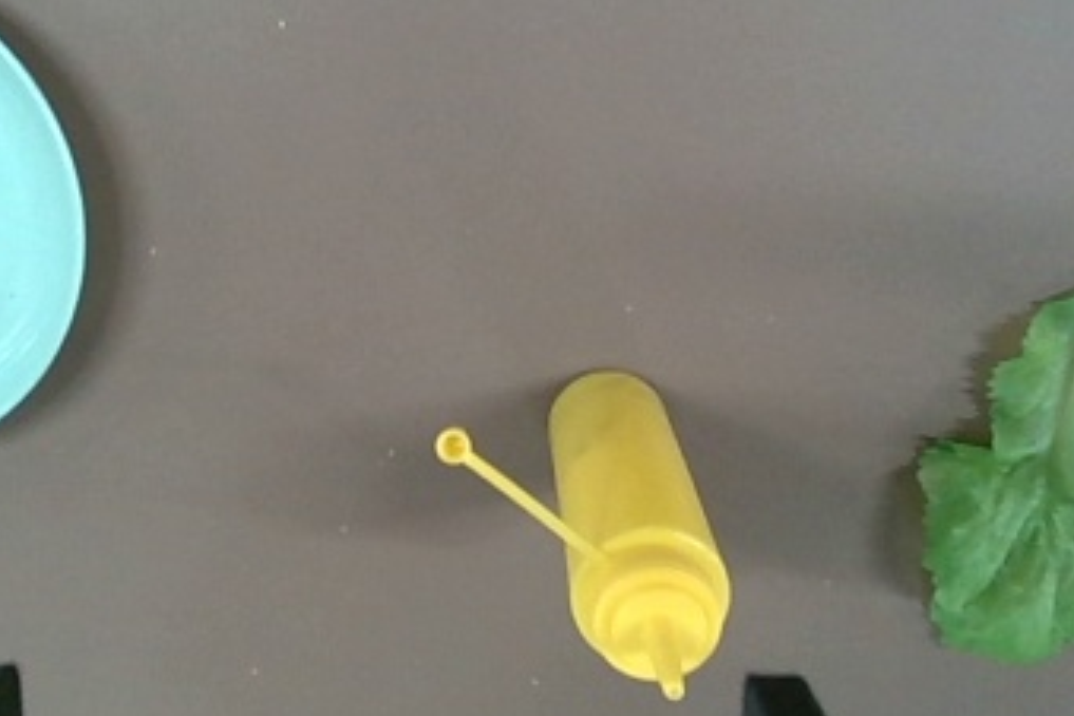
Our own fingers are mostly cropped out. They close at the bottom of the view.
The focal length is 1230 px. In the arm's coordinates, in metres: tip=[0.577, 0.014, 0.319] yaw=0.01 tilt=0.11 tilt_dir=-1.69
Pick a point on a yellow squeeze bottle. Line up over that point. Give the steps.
Yellow squeeze bottle: pixel (638, 537)
Where the gripper would land: (448, 219)
Error right in the image ~ 0.058 m
Error up in the image ~ -0.069 m
Image right, in the arm's axes = (cos(yaw), sin(yaw)) = (cos(0.01), sin(0.01)) = (1.000, 0.010)
Image up, in the arm's axes = (-sin(yaw), cos(yaw)) = (-0.010, 1.000)
Move = error right * image right + error up * image up = 0.058 * (1.000, 0.010) + (-0.069) * (-0.010, 1.000) = (0.059, -0.068) m
Target = tip + move = (0.577, 0.014) + (0.059, -0.068) = (0.636, -0.054) m
Length of the move = sqrt(0.059**2 + (-0.068)**2) = 0.090 m
Lined up already (within 0.02 m)? 0.090 >= 0.02, so no
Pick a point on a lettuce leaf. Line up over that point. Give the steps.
Lettuce leaf: pixel (1059, 498)
Where the gripper would land: (448, 219)
Error right in the image ~ 0.246 m
Error up in the image ~ -0.116 m
Image right, in the arm's axes = (cos(yaw), sin(yaw)) = (cos(0.01), sin(0.01)) = (1.000, 0.010)
Image up, in the arm's axes = (-sin(yaw), cos(yaw)) = (-0.010, 1.000)
Move = error right * image right + error up * image up = 0.246 * (1.000, 0.010) + (-0.116) * (-0.010, 1.000) = (0.247, -0.114) m
Target = tip + move = (0.577, 0.014) + (0.247, -0.114) = (0.824, -0.100) m
Length of the move = sqrt(0.247**2 + (-0.114)**2) = 0.272 m
Lined up already (within 0.02 m)? 0.272 >= 0.02, so no
